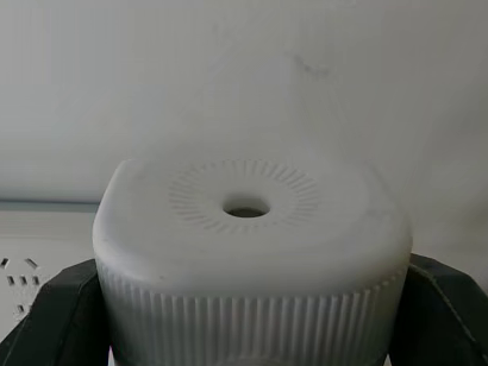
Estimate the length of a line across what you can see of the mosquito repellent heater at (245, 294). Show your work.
Real size ≈ 5.0 cm
Endpoints: (104, 294), (400, 294)
Size in the image = 400 - 104 = 296 px
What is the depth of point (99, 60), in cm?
17.4
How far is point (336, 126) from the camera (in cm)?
19.6
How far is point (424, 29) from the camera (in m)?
0.162
